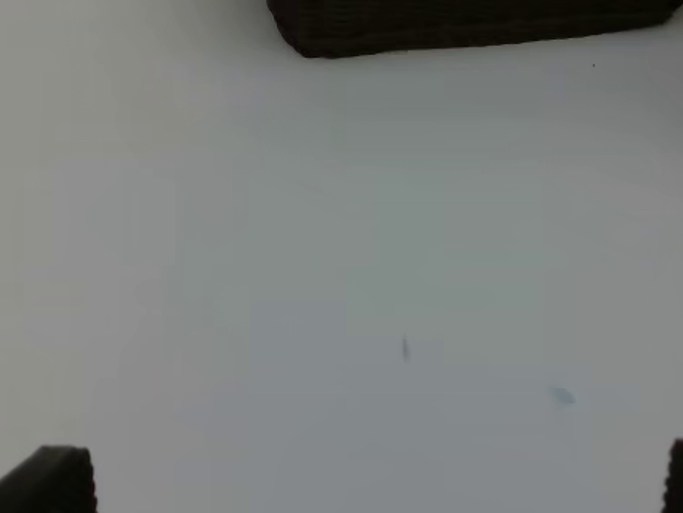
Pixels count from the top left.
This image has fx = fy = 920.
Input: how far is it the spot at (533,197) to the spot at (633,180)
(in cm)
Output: Approximately 4.6 centimetres.
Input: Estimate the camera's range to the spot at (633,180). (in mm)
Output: Looks like 407 millimetres.
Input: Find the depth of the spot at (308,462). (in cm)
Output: 32.6 centimetres, roughly.
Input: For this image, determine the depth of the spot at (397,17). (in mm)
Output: 432 millimetres from the camera.
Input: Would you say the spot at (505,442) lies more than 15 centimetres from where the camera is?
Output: yes
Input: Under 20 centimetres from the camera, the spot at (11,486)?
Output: yes
